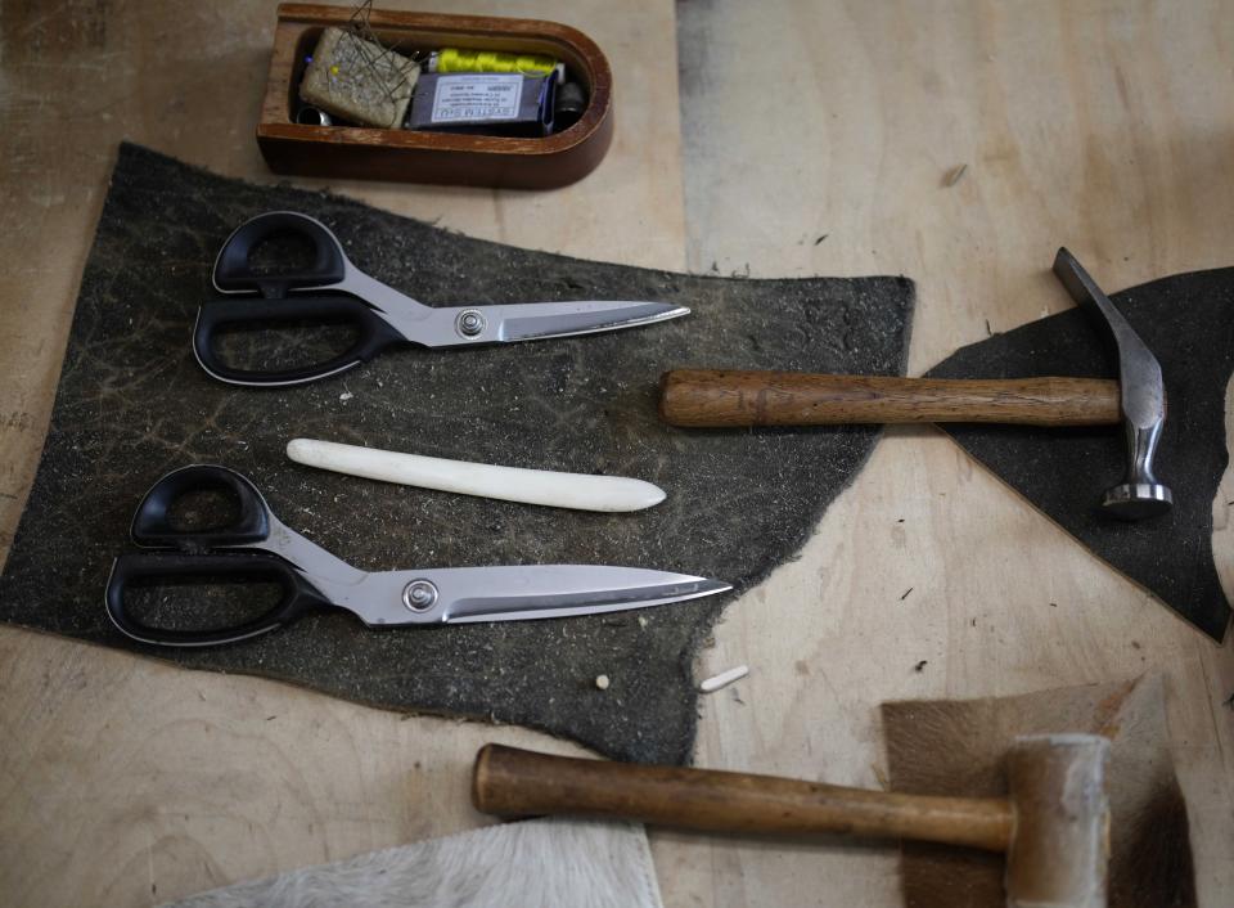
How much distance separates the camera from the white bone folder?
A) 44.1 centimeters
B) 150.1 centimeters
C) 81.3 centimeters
C)
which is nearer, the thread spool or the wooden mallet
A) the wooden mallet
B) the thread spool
A)
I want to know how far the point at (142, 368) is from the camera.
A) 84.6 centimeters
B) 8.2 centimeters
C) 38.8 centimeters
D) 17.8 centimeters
A)
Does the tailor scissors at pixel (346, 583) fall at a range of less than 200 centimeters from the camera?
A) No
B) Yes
B)
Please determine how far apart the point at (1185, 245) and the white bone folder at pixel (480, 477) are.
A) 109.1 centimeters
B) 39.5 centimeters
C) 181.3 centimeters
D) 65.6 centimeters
B)
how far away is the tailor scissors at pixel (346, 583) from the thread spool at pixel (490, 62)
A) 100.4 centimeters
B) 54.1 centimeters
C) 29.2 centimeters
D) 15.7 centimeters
C)
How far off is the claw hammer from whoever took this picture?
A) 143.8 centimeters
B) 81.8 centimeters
B)
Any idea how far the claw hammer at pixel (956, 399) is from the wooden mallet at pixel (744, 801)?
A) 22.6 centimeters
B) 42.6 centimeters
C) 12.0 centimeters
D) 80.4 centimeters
A)
